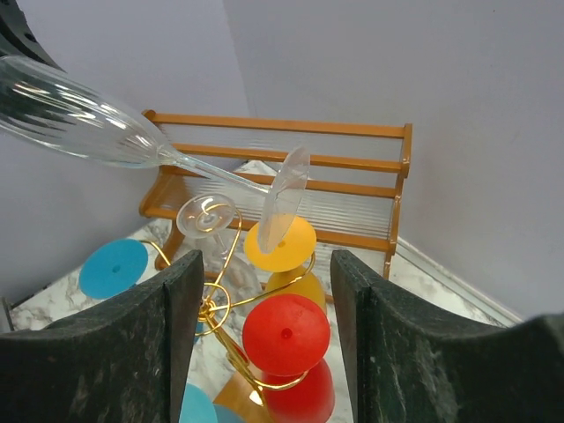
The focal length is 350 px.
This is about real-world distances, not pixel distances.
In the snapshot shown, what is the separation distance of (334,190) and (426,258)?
253mm

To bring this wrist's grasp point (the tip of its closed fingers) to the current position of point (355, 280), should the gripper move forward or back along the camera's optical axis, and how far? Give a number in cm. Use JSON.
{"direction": "back", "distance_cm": 4.3}

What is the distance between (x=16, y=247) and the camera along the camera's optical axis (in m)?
0.746

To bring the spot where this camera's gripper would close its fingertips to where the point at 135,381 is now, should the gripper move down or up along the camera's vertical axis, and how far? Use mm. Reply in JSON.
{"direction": "down", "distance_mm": 19}

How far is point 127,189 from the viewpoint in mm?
853

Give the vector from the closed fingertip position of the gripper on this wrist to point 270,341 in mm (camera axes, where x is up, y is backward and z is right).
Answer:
(-91, -144, -4)

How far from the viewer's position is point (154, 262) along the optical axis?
783 millimetres

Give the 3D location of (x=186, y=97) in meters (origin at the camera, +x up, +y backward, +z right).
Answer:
(0.279, -0.834, -0.235)

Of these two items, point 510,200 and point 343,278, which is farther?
point 510,200

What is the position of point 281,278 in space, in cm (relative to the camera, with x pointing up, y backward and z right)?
(-7.4, -39.1, -0.2)

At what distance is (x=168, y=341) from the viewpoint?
9.9cm

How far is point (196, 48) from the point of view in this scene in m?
0.791

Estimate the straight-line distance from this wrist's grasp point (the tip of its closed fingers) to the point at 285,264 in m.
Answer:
0.194

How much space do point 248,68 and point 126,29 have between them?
0.289 metres

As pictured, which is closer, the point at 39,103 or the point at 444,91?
the point at 39,103

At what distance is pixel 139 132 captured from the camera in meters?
0.217

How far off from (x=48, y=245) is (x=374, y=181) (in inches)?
29.14

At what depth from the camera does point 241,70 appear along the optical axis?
89.0cm

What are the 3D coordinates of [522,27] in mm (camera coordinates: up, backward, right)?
(211, -390, 271)

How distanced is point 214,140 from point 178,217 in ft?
0.955

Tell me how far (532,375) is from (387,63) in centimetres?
59.1

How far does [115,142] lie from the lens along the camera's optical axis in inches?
8.44

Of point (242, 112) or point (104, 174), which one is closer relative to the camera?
point (104, 174)

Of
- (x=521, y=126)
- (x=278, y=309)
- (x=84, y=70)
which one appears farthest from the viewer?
(x=84, y=70)

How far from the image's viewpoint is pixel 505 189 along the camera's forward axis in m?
0.516

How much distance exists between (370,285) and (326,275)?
2.096 ft

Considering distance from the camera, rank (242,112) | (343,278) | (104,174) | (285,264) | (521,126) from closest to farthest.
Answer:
(343,278), (285,264), (521,126), (104,174), (242,112)
